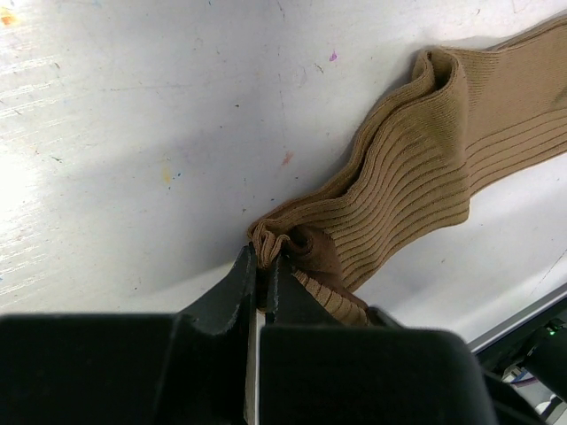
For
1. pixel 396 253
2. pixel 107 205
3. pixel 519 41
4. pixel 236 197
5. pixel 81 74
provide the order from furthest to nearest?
pixel 396 253 > pixel 519 41 > pixel 236 197 > pixel 107 205 > pixel 81 74

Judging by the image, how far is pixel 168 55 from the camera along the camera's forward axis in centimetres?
10.4

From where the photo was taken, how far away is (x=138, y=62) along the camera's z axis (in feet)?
0.335

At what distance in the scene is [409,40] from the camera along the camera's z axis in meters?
0.138

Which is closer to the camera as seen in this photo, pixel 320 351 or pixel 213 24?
pixel 320 351

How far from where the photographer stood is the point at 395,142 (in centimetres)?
15.4

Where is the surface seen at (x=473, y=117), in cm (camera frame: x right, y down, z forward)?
(9.5, -4.9, 17.1)

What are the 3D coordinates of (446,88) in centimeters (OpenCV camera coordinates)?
(6.7, -5.2, 14.0)

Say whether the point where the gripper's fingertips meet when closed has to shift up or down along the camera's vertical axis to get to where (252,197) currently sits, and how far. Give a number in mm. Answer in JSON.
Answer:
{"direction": "up", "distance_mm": 25}

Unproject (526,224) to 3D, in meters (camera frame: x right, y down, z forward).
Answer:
(0.185, 0.007, 0.259)

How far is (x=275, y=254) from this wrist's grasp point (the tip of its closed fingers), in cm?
1.6

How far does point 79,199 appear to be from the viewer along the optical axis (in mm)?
114

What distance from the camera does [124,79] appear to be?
10.2 centimetres

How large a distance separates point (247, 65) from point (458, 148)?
0.105 m

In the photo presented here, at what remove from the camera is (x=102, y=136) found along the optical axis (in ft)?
0.353

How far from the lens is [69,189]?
111 millimetres

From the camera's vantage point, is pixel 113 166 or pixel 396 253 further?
pixel 396 253

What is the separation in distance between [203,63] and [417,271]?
18.3cm

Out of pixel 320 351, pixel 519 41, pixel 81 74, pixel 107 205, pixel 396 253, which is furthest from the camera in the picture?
pixel 396 253

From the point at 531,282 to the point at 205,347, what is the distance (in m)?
0.372

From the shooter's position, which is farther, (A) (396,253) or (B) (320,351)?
(A) (396,253)

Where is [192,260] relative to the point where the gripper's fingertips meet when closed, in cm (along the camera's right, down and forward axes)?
(-3.1, 0.2, -0.5)

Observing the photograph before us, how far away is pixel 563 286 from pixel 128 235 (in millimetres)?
432

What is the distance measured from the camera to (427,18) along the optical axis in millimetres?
137

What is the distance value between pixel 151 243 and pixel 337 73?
0.316 ft

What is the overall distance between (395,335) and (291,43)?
111mm

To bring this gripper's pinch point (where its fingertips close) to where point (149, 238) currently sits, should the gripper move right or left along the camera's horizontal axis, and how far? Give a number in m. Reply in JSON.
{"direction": "left", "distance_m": 0.045}
